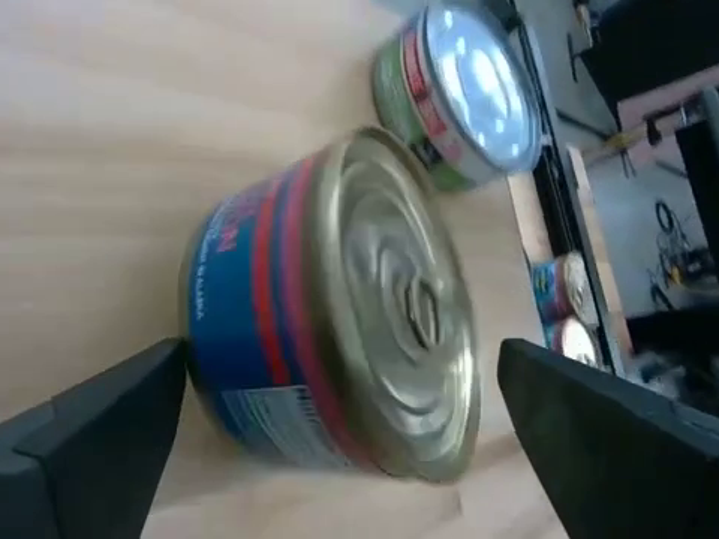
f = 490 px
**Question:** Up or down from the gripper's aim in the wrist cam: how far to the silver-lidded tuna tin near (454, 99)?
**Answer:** up by 5.5 cm

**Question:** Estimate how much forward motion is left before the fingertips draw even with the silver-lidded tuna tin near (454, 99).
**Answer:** 11.0 cm

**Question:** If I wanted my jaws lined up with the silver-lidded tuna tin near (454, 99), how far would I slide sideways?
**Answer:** right by 5.1 cm

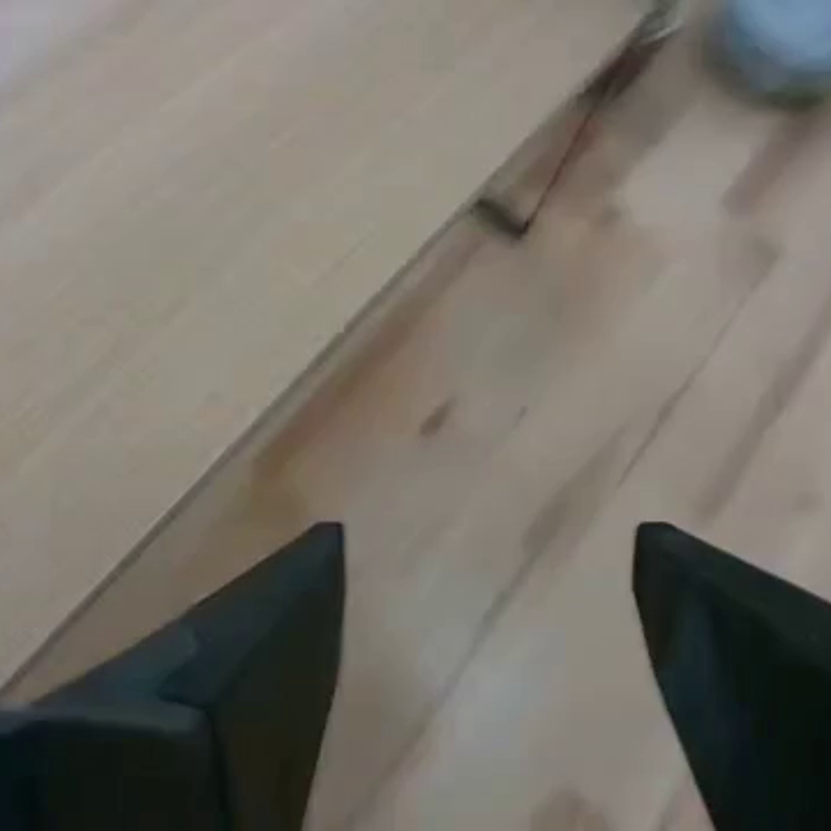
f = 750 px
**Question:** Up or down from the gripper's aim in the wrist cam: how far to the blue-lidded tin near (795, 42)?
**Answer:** up by 11.3 cm

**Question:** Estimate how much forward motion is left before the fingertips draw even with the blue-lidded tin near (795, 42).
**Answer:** 36.2 cm

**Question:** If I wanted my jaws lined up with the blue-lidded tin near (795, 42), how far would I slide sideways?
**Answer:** right by 19.5 cm

